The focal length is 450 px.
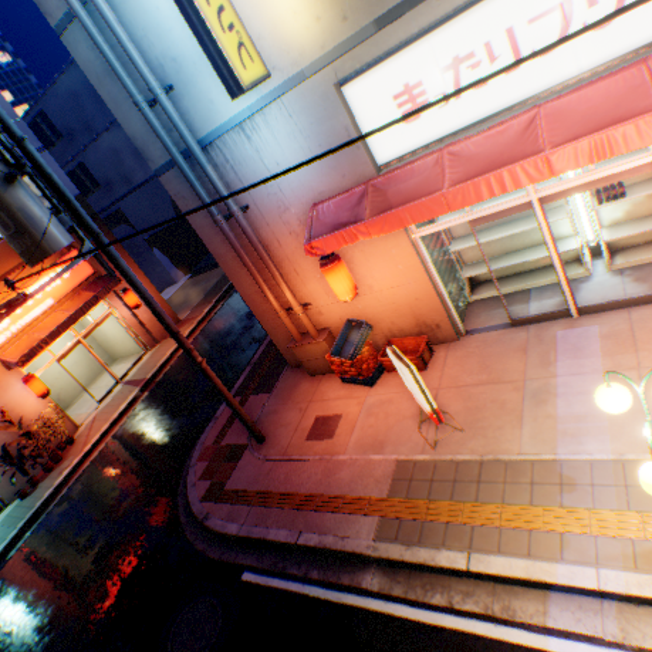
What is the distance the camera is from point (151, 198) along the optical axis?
23.3 m

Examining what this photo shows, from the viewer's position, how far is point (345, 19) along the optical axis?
6491 millimetres

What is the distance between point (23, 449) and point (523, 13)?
17.3 meters

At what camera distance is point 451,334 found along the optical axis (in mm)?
9471

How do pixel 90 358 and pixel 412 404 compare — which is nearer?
pixel 412 404

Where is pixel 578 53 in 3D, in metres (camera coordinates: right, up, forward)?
(3.24, 3.53, 6.16)

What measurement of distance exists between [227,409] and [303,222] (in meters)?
5.61

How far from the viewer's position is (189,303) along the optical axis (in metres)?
22.1

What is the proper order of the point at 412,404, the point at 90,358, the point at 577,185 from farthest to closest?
1. the point at 90,358
2. the point at 412,404
3. the point at 577,185

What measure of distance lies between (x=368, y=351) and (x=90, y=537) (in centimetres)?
816

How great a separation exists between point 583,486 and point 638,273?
14.8 feet

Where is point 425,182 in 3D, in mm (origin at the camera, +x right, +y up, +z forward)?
(1488, 2197, 7098)

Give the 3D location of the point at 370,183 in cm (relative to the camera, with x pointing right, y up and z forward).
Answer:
(71, 239, 773)

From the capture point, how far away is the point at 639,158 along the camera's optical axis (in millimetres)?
6671

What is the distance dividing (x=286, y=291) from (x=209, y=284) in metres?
14.2

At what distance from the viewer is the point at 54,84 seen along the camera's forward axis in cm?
2077

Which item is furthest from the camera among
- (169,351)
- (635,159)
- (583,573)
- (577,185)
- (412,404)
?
(169,351)

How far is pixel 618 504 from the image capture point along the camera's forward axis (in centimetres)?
568

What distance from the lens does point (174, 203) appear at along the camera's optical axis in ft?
75.5

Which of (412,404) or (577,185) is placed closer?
(577,185)

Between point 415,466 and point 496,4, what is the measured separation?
6645 millimetres

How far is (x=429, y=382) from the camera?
8934 mm
